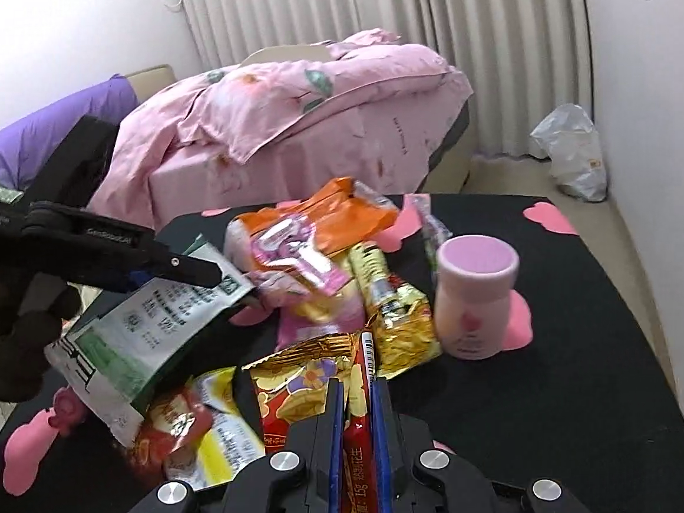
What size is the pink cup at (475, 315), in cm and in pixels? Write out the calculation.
Real size ≈ 8.0 cm
Edges: (473, 360), (479, 235)
Apparent size = √((479 - 473)² + (360 - 235)²) = 125 px
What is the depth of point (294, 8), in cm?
182.8
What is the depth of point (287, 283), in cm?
25.4
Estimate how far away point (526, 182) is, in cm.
163.3
